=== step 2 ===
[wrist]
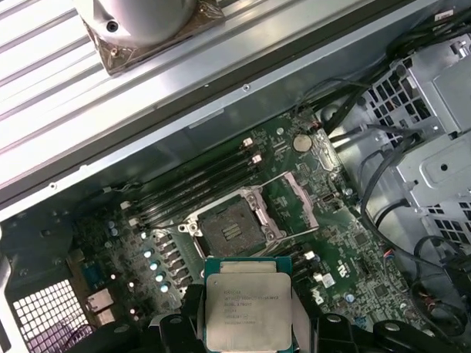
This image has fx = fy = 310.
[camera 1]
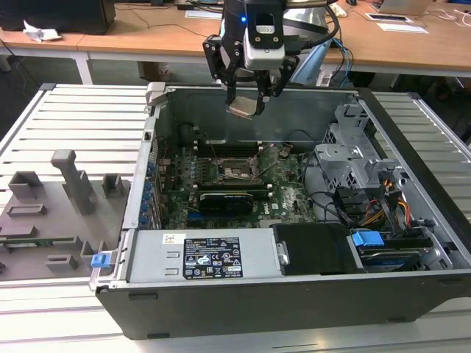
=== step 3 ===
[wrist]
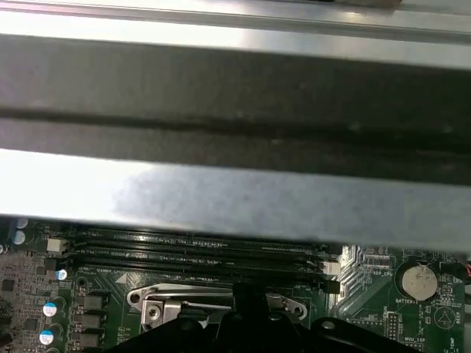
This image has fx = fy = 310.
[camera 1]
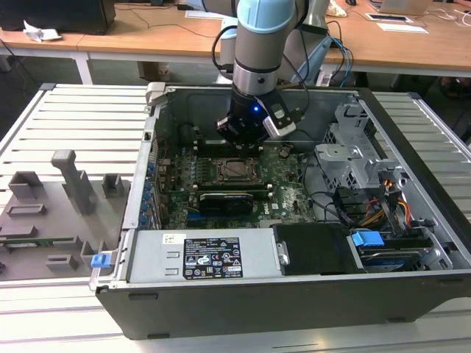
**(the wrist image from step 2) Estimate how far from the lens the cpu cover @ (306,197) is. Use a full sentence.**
The distance from the camera to the cpu cover @ (306,197) is 33.6 centimetres.

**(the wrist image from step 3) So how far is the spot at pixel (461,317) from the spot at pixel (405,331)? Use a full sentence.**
The estimated distance from the spot at pixel (405,331) to the spot at pixel (461,317) is 3.4 centimetres.

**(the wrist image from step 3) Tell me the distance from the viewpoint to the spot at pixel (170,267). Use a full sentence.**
Along the camera's viewing axis, the spot at pixel (170,267) is 17.4 centimetres out.

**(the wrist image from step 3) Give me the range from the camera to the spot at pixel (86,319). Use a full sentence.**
The spot at pixel (86,319) lies at roughly 16.5 centimetres from the camera.

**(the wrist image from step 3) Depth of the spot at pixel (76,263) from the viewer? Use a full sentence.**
The spot at pixel (76,263) lies at roughly 17.2 centimetres from the camera.

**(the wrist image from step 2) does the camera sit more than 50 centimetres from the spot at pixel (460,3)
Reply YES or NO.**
NO

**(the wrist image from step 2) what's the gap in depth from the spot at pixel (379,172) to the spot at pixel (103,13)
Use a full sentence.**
Depth-wise, the spot at pixel (103,13) exceeds the spot at pixel (379,172) by 4.7 centimetres.

